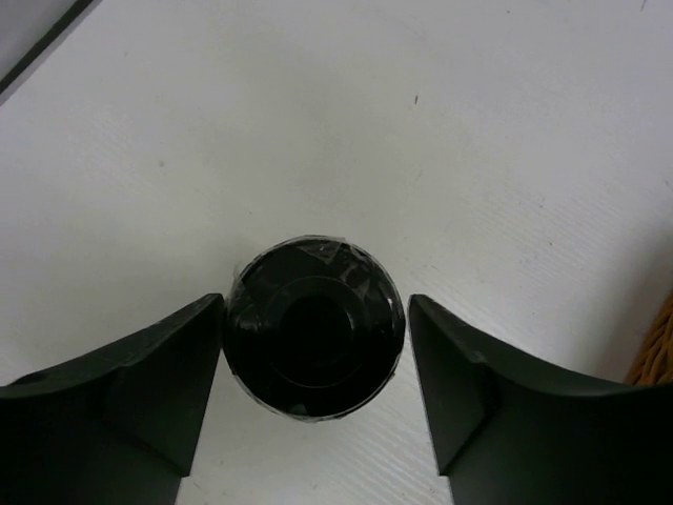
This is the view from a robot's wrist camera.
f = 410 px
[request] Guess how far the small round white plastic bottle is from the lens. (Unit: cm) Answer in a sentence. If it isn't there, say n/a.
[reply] n/a
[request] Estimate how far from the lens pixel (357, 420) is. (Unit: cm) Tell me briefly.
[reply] Somewhere near 22.3 centimeters.
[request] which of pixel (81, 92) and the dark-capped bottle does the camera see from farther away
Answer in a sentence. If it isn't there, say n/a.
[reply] Pixel (81, 92) is further away.
